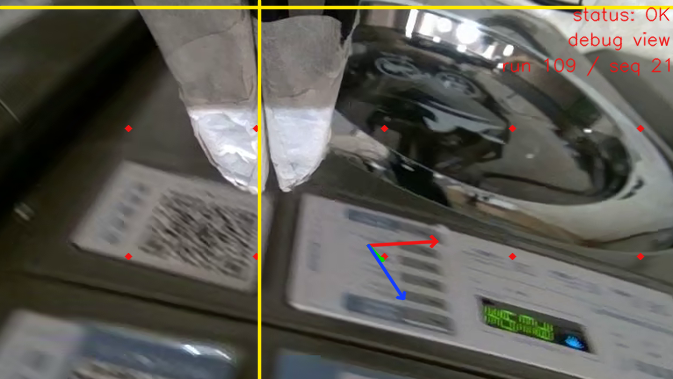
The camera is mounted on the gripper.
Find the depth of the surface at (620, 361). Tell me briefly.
I'd estimate 34.6 centimetres.
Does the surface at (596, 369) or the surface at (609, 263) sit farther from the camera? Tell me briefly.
That's the surface at (609, 263).
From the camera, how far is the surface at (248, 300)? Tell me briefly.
Looks like 30.2 centimetres.
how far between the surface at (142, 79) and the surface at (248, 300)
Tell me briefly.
approx 28.1 centimetres
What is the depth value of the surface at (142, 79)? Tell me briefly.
Depth: 49.9 centimetres.
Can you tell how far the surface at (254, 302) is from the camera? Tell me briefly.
Maybe 30.2 centimetres.
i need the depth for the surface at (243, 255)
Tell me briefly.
Depth: 33.1 centimetres.
